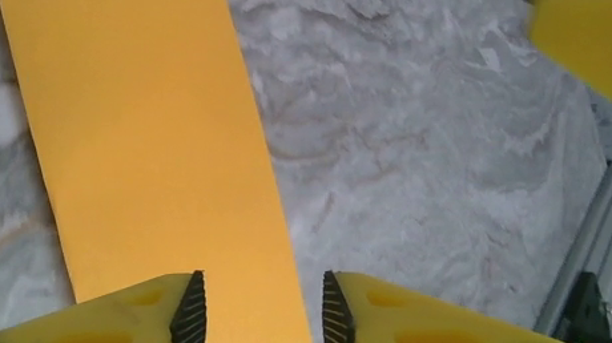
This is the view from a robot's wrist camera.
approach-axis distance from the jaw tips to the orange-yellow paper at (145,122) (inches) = 4.0
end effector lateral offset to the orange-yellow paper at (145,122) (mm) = left by 43
